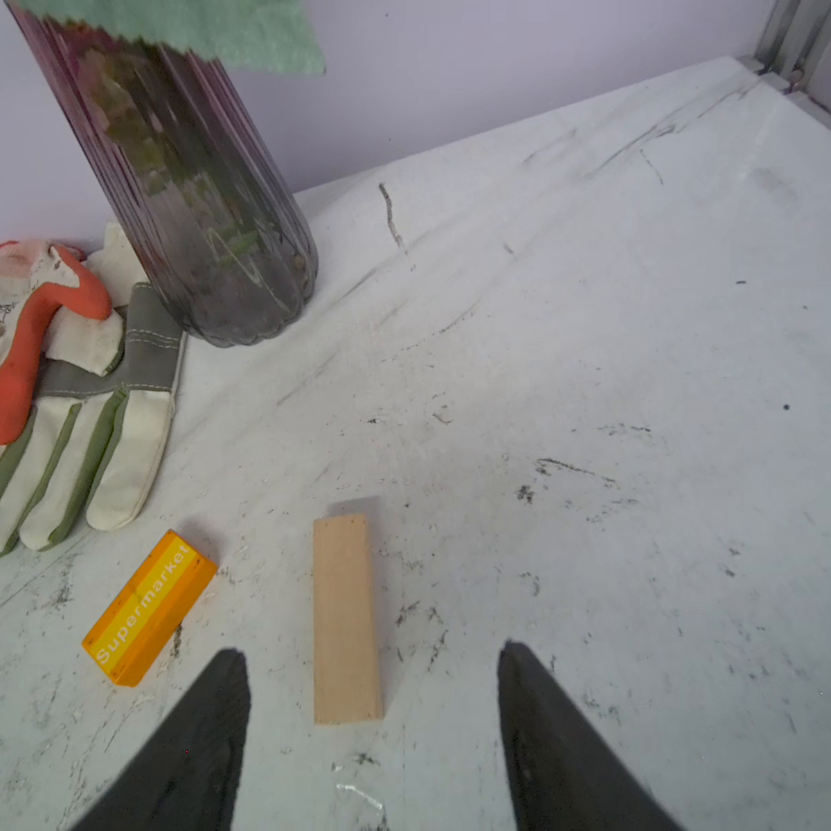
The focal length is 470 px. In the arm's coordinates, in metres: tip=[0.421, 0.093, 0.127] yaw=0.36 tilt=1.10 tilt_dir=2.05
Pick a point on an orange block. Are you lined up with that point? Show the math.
Orange block: at (131, 633)
Where the gripper would land if lowered vertically: (428, 708)
Offset right in the picture: about -0.127 m
Offset up in the picture: about 0.030 m
Picture right, in the arm's axes = (cos(yaw), sin(yaw)) = (cos(0.36), sin(0.36)) = (0.936, 0.352)
Picture up, in the arm's axes = (-sin(yaw), cos(yaw)) = (-0.352, 0.936)
Move = offset right * picture right + offset up * picture up = -0.127 * (0.936, 0.352) + 0.030 * (-0.352, 0.936) = (-0.129, -0.017) m
Target = tip + move = (0.421, 0.093) + (-0.129, -0.017) = (0.292, 0.076) m
Length of the move = sqrt((-0.129)^2 + (-0.017)^2) = 0.130 m
Lined up (within 0.02 m)? 0.130 >= 0.02, so no
